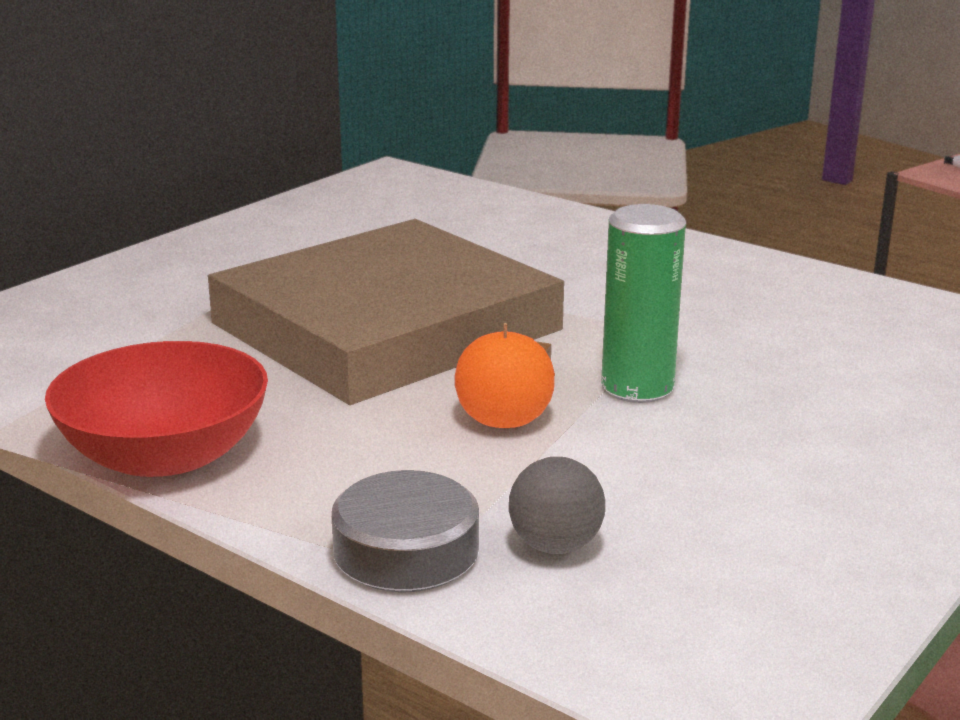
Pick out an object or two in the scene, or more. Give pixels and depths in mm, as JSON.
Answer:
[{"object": "bowl", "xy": [158, 405], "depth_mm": 962}, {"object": "can", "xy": [405, 530], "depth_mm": 776}]

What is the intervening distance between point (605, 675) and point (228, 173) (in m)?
0.891

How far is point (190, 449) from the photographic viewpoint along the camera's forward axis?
2.819 feet

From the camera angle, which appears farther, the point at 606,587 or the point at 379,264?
the point at 379,264

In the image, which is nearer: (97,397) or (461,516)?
(461,516)

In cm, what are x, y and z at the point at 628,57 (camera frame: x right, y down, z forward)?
(32.4, -66.1, 304.1)

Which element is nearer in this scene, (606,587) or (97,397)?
(606,587)

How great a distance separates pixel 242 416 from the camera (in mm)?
875

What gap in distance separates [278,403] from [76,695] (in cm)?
65.9

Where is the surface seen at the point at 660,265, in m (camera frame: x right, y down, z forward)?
(0.123, -0.064, 0.948)

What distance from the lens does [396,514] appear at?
2.595ft

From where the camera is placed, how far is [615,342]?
0.981 metres

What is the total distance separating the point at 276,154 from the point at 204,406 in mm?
609

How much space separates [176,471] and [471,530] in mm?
209

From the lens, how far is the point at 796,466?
3.000ft

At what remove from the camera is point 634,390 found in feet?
3.242

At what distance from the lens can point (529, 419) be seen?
943 mm

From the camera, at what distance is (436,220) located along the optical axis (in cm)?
134.8
